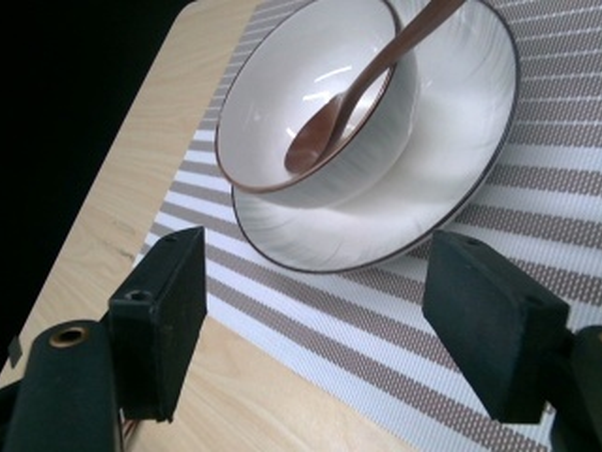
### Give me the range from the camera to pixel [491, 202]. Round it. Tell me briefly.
Approximately 0.20 meters.

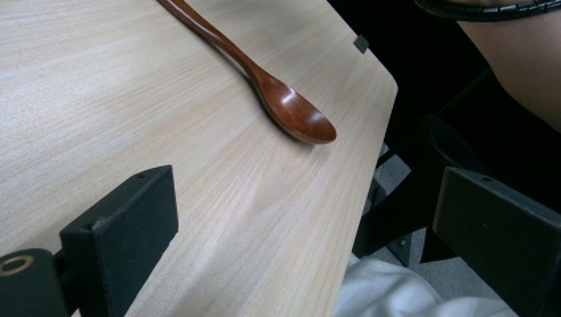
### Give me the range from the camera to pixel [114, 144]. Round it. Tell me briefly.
Approximately 0.13 meters.

